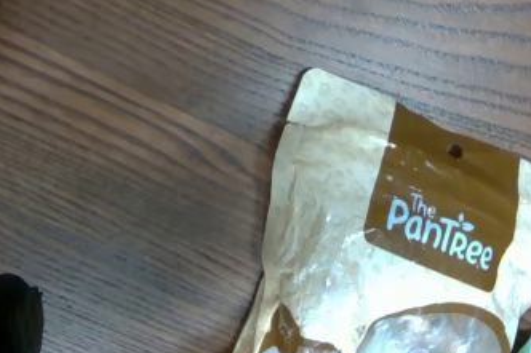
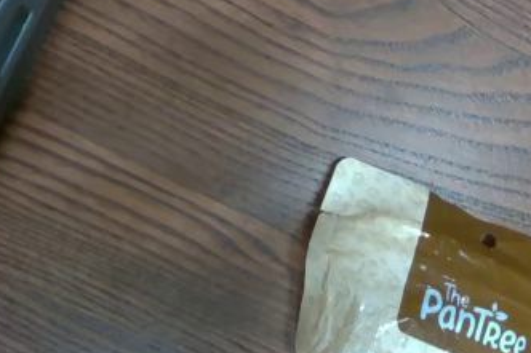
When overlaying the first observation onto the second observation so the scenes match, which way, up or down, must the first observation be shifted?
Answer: down
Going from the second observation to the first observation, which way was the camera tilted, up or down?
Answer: down
